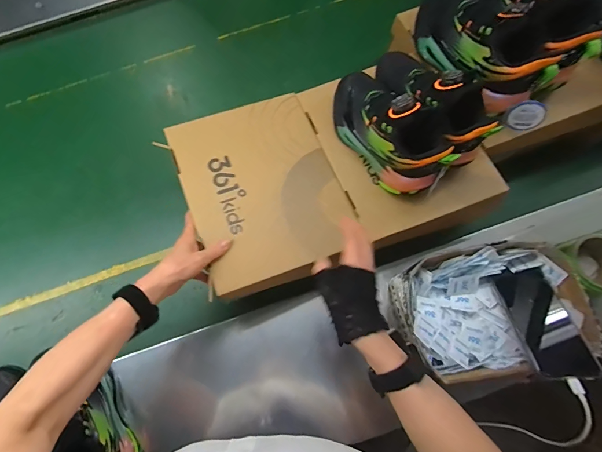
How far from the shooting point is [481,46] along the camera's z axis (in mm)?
537

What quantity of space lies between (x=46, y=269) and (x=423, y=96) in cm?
76.5

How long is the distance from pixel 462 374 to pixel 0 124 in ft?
3.31

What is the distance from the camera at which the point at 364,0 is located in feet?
2.71

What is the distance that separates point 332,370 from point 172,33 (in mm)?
892

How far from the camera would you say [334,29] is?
0.81 meters

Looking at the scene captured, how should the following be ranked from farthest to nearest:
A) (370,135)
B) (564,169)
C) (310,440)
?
(564,169) → (370,135) → (310,440)

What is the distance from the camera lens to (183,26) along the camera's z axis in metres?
0.81

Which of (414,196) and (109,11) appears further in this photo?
(109,11)

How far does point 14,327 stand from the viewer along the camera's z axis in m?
0.57

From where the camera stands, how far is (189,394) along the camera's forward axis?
69.7cm

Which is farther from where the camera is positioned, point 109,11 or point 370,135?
point 109,11

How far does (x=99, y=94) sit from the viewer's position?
72.5cm

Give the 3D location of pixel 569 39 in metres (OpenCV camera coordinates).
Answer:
(0.375, -0.263, 0.525)

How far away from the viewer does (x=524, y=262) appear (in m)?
0.55

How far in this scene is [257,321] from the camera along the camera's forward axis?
1.944 ft

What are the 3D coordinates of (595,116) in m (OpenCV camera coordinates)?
(0.480, -0.180, 0.618)

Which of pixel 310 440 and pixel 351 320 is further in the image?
pixel 351 320

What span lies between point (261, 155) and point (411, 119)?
0.23 metres

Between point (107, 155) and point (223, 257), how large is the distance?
401 millimetres

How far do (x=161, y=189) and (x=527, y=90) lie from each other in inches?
25.34

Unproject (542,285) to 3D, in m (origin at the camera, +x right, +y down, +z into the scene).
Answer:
(0.396, 0.099, 0.613)

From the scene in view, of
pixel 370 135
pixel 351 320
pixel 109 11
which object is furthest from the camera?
pixel 109 11
